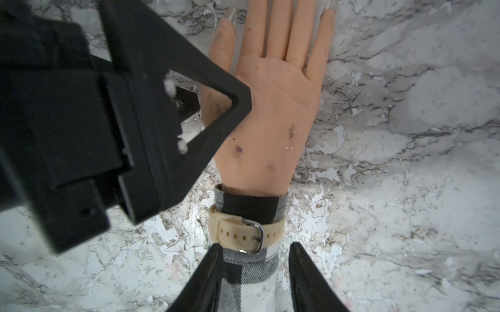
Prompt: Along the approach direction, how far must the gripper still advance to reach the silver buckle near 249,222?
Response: 20 mm forward.

